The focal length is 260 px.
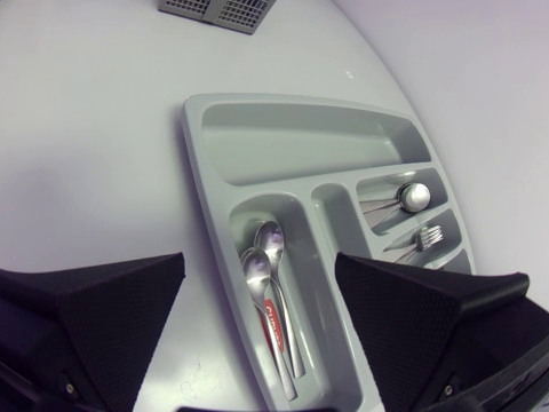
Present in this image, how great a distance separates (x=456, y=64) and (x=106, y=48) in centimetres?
71.2

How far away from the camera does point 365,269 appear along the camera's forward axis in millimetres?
89

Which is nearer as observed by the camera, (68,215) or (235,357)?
(68,215)

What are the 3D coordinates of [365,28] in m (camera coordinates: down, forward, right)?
(-0.550, 0.638, 0.293)

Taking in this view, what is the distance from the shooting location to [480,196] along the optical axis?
19.11 inches

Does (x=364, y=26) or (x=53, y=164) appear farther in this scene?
(x=364, y=26)

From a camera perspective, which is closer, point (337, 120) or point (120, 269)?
point (120, 269)

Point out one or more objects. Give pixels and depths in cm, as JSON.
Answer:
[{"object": "fork", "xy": [428, 236], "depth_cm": 32.8}]

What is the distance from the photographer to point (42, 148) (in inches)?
5.20

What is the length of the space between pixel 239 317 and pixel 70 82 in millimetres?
235

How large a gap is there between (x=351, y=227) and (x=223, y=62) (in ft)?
0.740

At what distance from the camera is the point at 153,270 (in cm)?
8.3

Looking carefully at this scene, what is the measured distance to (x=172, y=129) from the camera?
198 millimetres

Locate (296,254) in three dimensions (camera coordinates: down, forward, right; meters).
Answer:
(0.037, 0.196, 0.017)

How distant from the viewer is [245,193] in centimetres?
17.2

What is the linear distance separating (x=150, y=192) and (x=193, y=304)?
85 millimetres

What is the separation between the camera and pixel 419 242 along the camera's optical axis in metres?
0.323

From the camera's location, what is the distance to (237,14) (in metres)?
0.270
